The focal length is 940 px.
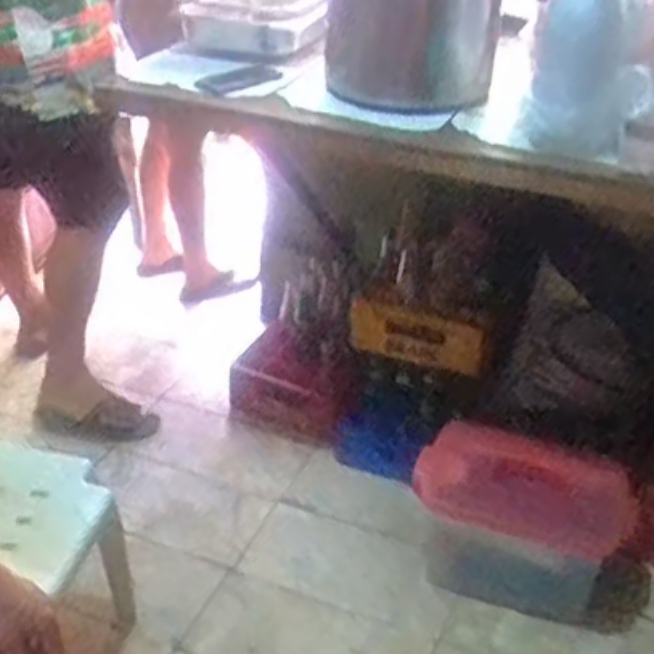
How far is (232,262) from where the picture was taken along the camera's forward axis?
8.741 feet

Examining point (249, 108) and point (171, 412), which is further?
point (171, 412)

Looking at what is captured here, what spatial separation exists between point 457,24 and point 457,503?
2.551 feet

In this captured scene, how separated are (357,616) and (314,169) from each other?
2.614 ft

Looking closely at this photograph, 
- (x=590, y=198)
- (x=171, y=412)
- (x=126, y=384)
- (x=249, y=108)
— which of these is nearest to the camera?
(x=590, y=198)

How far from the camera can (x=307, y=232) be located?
2028mm

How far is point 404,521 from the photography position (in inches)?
70.43

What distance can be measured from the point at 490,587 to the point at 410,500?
212mm

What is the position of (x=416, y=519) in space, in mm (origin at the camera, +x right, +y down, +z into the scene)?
(168, 361, 1783)

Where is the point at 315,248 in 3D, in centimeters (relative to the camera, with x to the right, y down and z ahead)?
(-2.5, -17.5, 208.3)

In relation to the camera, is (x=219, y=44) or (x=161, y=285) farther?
(x=161, y=285)

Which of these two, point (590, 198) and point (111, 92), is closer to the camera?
point (590, 198)

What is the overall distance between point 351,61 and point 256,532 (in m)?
0.891

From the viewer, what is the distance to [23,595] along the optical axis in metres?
0.992

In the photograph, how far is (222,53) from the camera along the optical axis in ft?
5.359

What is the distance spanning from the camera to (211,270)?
2626 millimetres

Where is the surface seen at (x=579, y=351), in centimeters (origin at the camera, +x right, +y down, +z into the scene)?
(44.2, 4.2, 167.1)

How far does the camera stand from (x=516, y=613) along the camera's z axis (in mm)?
1625

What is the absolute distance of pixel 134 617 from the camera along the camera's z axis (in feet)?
5.170

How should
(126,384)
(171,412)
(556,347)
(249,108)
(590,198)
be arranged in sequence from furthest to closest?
(126,384), (171,412), (556,347), (249,108), (590,198)

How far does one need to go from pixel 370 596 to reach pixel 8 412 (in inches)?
35.48

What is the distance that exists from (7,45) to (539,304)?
1.028 metres

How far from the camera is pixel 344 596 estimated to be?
5.508 feet
